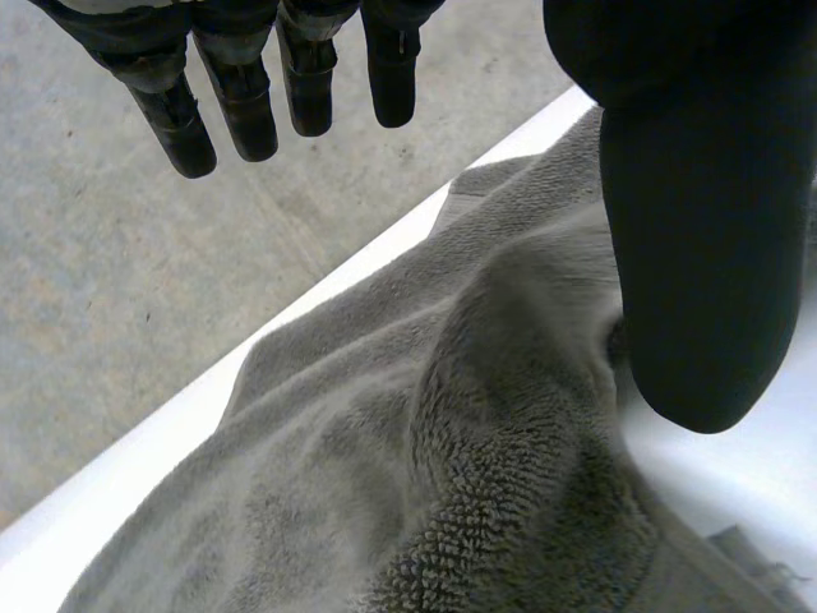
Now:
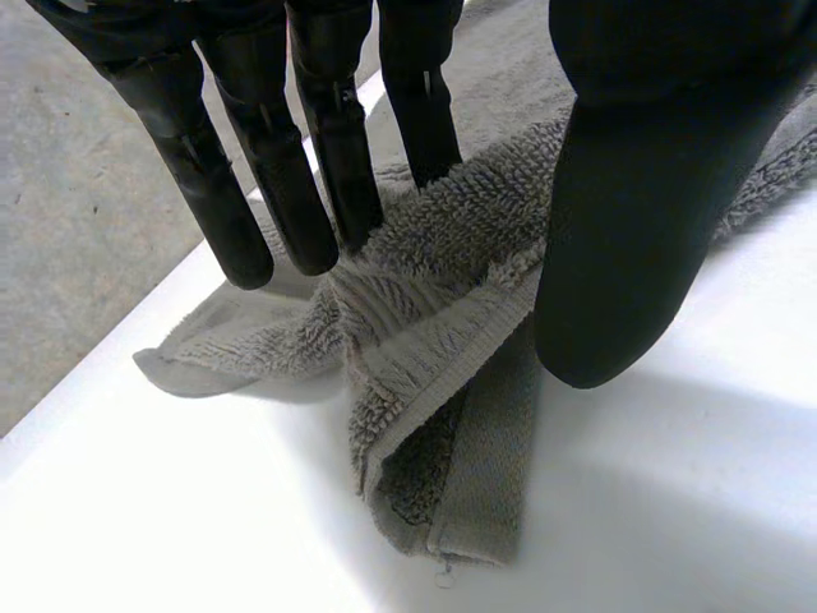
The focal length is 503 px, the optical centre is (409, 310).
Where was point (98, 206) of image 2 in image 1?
[151, 314]
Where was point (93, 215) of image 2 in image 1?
[145, 321]
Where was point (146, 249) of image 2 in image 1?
[184, 352]
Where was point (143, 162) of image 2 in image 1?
[194, 279]
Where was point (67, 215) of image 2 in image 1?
[124, 320]
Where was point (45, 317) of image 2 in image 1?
[92, 403]
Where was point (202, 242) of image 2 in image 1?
[234, 349]
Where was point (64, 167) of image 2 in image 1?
[128, 282]
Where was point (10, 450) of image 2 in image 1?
[34, 521]
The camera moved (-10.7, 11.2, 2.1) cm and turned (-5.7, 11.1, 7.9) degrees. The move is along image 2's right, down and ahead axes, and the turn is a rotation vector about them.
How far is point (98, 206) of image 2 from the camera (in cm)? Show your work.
Match in image 1: (151, 314)
Lens distortion: small
Corrected for the turn = (151, 314) rotated by (5.7, -11.1, -7.9) degrees = (12, 309)
Parallax in y = 309 − 206 = 103 px
Pixels from centre = 309 − 310 = -1 px
Depth = (focal length × move down − pixels from centre × move ahead) ÷ parallax = (503 × 11.2 − (-1) × 2.1) ÷ 103 = (5633.6 − (-2.1)) ÷ 103 = 5635.7 ÷ 103 = 54.7 cm
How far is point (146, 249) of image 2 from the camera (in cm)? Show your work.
Match in image 1: (184, 352)
Lens distortion: small
Corrected for the turn = (184, 352) rotated by (5.7, -11.1, -7.9) degrees = (62, 345)
Parallax in y = 345 − 249 = 96 px
Pixels from centre = 345 − 310 = 35 px
Depth = (focal length × move down − pixels from centre × move ahead) ÷ parallax = (503 × 11.2 − 35 × 2.1) ÷ 96 = (5633.6 − 73.5) ÷ 96 = 5560.1 ÷ 96 = 57.9 cm
